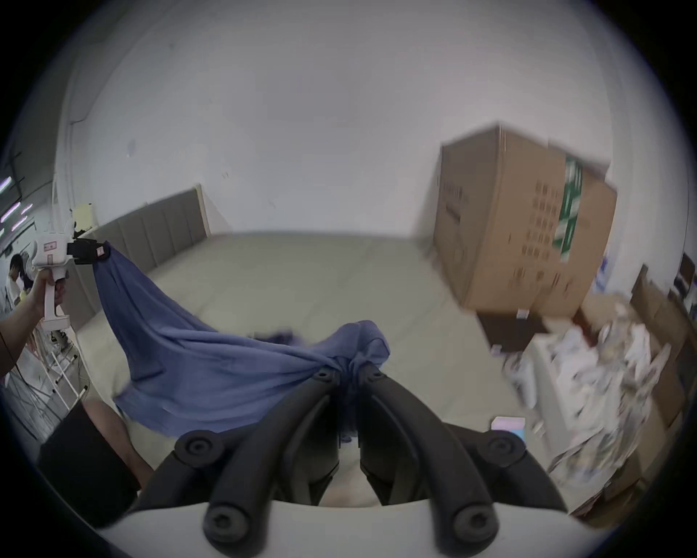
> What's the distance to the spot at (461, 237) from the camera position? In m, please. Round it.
Looks like 0.60 m.
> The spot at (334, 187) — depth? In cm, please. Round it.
Somewhere near 103 cm.
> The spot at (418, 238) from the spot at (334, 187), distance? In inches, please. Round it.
Looks like 21 in.
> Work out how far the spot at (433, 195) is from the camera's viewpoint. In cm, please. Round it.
The depth is 95 cm.
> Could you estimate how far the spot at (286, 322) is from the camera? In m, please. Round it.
About 0.51 m.
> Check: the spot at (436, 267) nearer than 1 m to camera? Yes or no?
yes
